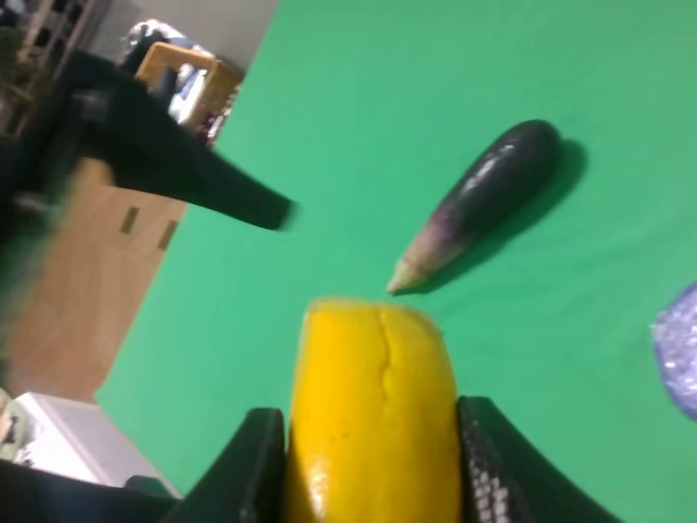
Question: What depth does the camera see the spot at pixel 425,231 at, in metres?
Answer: 0.525 metres.

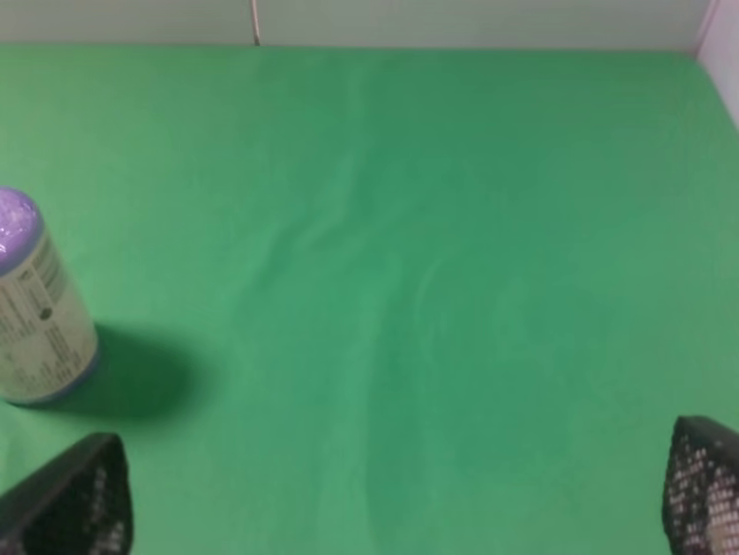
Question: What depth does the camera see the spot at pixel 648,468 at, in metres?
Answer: 0.387 metres.

